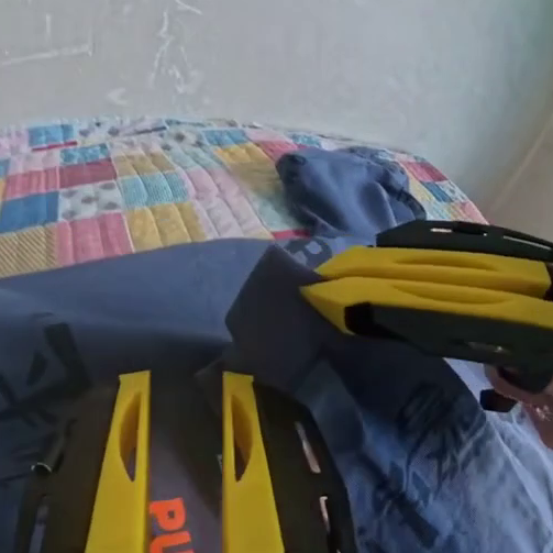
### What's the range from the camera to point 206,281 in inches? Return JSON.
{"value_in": 8.5}

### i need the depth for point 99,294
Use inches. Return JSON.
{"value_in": 7.2}

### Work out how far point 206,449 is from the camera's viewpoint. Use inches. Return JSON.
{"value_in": 5.3}

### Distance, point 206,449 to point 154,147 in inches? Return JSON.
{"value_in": 14.7}

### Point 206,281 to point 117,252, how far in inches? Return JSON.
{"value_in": 3.3}

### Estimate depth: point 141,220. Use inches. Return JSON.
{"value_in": 10.6}

